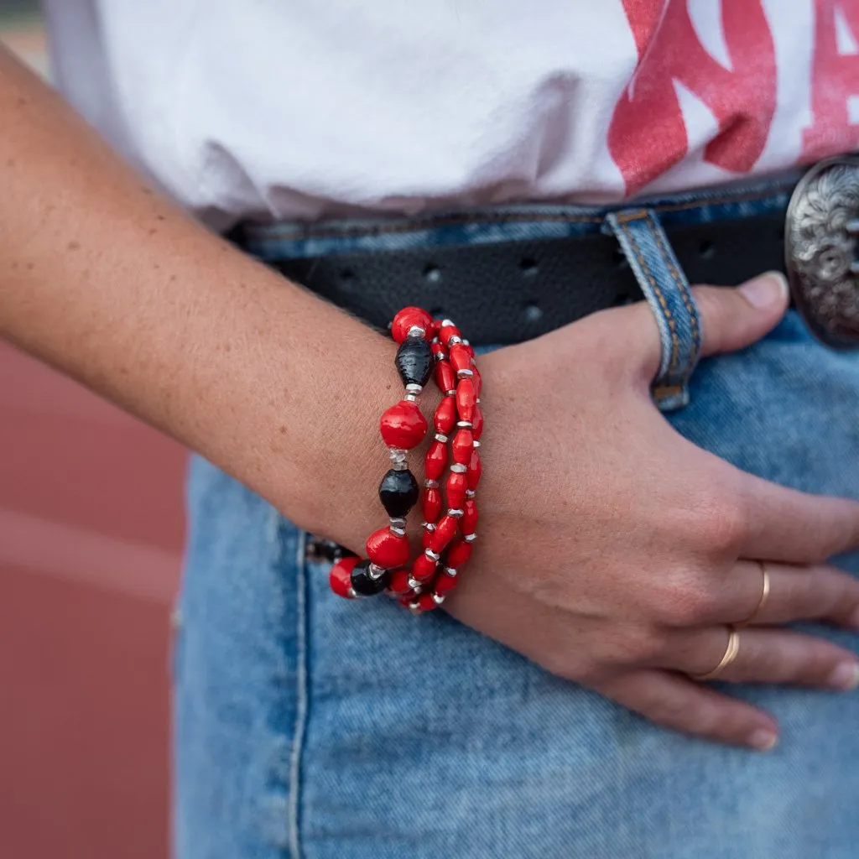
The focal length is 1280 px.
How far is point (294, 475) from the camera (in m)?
0.281
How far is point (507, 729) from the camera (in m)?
0.310
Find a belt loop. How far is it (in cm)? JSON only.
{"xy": [663, 300], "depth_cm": 30.1}
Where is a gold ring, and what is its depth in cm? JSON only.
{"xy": [762, 596], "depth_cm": 30.5}
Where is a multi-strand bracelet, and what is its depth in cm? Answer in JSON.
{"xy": [402, 483], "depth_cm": 27.4}
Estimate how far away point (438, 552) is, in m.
0.280
